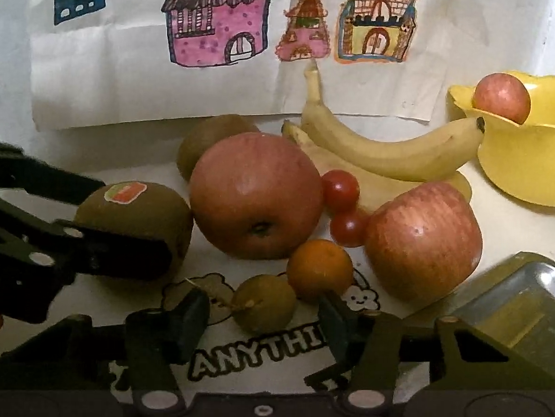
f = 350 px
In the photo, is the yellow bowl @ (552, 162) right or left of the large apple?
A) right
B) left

A)

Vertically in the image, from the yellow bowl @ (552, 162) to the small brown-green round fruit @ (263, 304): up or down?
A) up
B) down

B)

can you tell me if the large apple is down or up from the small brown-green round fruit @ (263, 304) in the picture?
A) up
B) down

A)

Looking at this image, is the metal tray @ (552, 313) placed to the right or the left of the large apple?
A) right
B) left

A)

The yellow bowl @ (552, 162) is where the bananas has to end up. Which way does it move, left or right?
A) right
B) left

A)

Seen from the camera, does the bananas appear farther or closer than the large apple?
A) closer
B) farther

B)

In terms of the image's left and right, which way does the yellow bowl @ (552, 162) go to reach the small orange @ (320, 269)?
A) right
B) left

B)

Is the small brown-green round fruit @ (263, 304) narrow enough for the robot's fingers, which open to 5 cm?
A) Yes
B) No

A)

